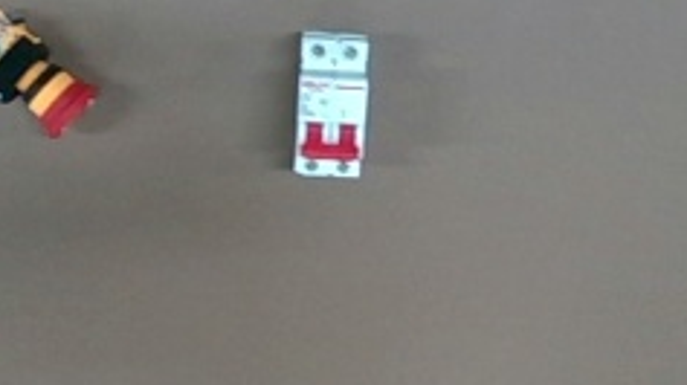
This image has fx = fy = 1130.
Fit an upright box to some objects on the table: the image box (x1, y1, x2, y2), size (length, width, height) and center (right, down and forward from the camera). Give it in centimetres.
white circuit breaker: [293, 32, 371, 179], [7.1, 3.5, 6.6], [-0.7, -5.3, 61.9] cm

